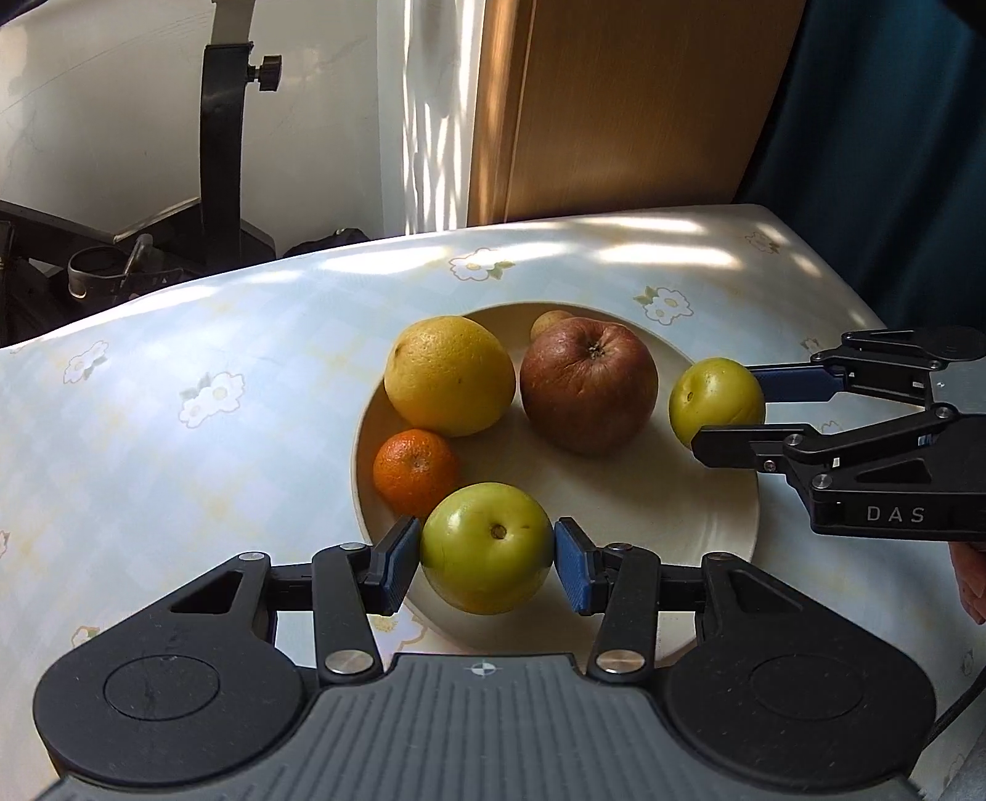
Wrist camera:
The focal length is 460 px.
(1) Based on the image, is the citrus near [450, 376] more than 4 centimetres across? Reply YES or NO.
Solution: YES
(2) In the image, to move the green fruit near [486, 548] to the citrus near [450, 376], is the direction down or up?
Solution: up
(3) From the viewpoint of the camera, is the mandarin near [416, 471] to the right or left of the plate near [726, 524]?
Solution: left
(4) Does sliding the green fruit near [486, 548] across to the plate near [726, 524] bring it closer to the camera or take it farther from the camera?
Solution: farther
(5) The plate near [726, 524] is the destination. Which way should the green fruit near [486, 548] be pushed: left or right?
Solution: right
